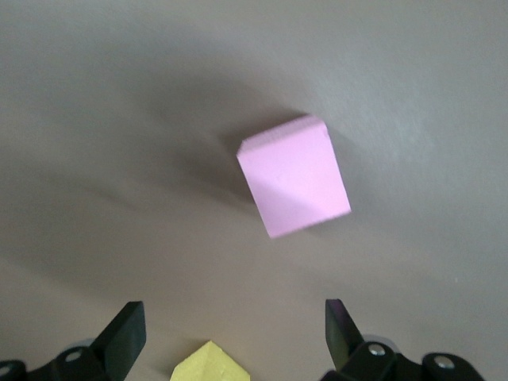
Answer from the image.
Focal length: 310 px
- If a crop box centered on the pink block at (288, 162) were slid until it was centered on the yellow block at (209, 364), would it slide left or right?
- left
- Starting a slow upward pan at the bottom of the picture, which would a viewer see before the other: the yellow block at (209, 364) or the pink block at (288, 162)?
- the yellow block
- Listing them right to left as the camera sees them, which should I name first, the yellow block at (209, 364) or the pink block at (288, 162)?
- the pink block
